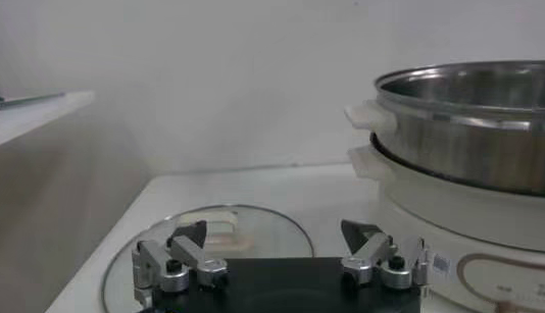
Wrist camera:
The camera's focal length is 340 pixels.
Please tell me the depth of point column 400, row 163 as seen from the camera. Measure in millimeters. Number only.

356

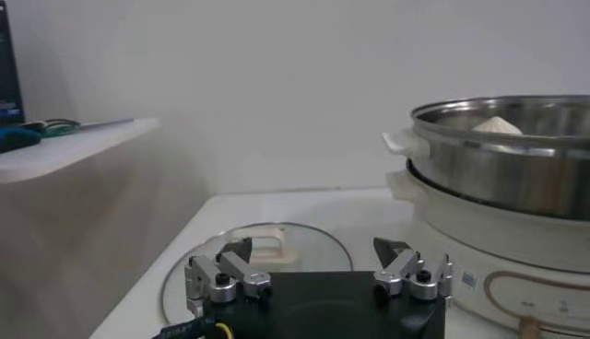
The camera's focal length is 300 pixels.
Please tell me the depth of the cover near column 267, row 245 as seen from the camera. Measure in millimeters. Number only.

452

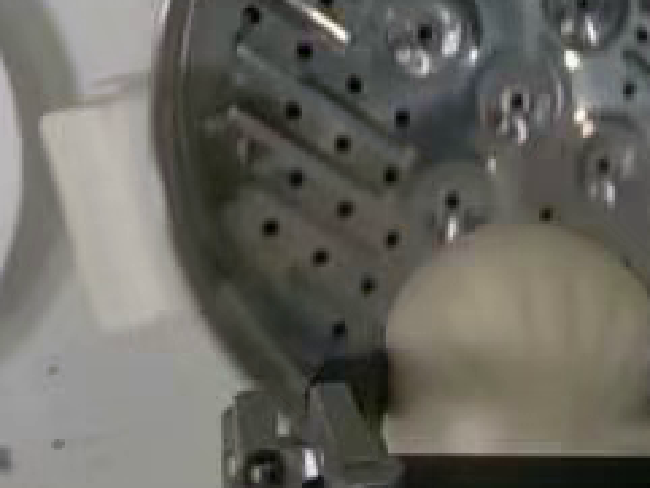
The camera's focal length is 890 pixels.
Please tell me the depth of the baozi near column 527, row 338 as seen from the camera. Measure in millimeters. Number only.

215

